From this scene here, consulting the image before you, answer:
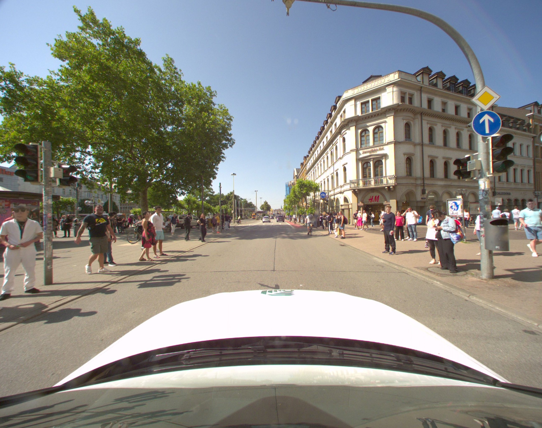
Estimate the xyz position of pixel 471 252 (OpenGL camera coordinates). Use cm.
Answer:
(708, -141, -732)

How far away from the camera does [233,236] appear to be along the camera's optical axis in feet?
49.0

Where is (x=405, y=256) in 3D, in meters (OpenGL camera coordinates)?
(4.70, -1.54, -7.27)

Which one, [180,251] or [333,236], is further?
[333,236]

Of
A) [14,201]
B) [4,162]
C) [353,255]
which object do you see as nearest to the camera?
[353,255]

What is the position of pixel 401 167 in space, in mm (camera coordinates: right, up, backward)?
(14028, 4981, -22458)

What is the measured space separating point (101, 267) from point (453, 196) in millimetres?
33279

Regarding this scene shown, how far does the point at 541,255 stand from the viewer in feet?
20.8

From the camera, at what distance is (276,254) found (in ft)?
25.6

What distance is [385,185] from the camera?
21977 millimetres

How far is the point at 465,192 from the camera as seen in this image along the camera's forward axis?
68.6ft

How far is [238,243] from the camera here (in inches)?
443

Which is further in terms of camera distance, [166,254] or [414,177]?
[414,177]

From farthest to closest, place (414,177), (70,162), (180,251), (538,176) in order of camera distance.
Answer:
1. (538,176)
2. (414,177)
3. (70,162)
4. (180,251)

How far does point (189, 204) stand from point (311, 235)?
98.9 ft

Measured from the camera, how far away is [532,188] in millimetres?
31043

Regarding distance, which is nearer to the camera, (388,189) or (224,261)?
(224,261)

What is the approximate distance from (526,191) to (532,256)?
127 feet

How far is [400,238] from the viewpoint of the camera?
37.1 feet

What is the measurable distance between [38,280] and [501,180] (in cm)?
4541

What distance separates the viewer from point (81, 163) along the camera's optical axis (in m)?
20.6

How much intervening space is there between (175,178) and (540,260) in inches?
961

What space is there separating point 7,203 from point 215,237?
10582 millimetres
